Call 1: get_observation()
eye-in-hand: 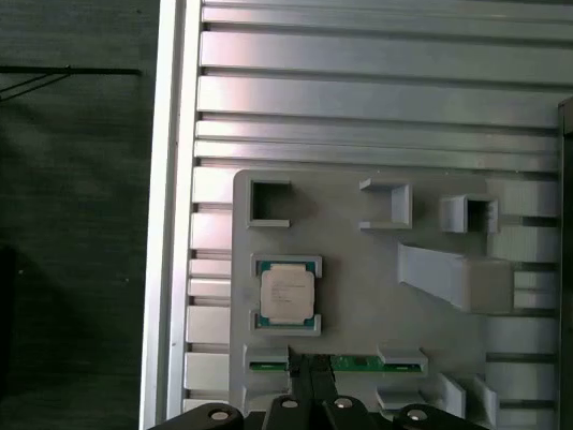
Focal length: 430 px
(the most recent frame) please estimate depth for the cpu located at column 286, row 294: 34.5cm
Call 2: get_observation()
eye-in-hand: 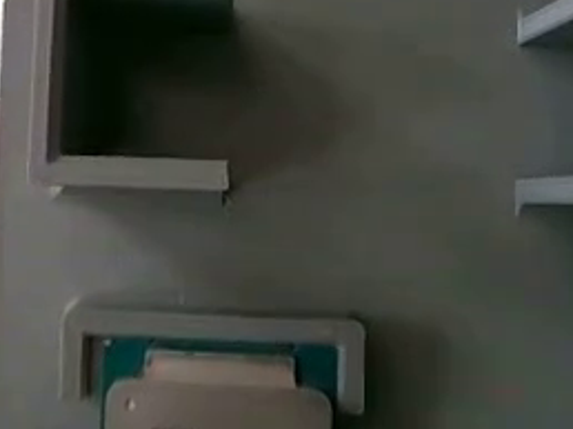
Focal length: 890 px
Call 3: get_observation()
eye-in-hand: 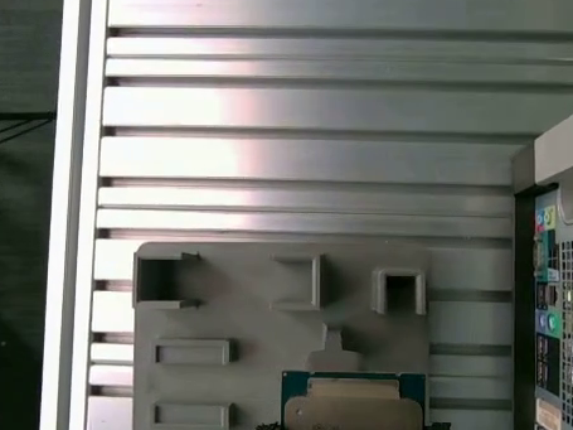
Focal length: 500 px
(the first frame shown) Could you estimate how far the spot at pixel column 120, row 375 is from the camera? 118.5cm
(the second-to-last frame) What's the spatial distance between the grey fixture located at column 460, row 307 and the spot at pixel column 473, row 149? 3.2cm
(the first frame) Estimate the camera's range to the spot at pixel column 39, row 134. 120.0cm
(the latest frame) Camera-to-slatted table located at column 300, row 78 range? 39.3cm
